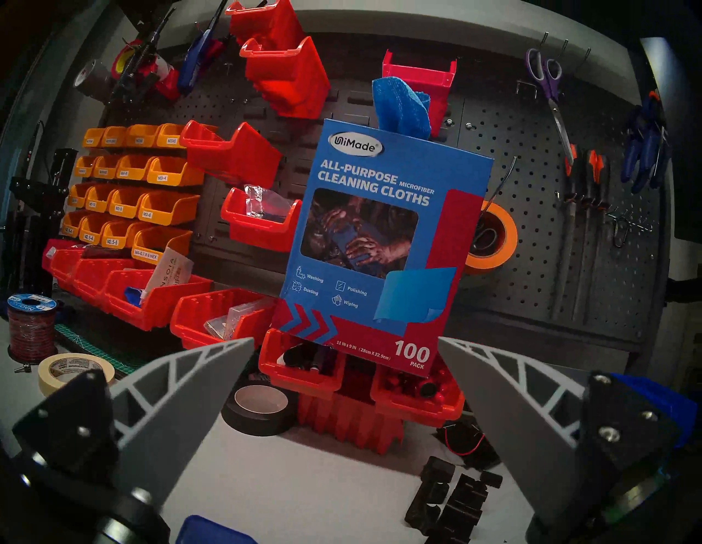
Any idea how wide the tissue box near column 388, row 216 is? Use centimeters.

roughly 17.7 centimeters

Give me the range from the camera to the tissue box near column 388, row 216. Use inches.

roughly 10.5 inches

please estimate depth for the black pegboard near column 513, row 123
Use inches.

roughly 17.3 inches

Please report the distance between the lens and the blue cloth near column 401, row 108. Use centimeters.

roughly 27.4 centimeters

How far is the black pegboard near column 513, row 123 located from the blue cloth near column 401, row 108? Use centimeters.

roughly 31.1 centimeters

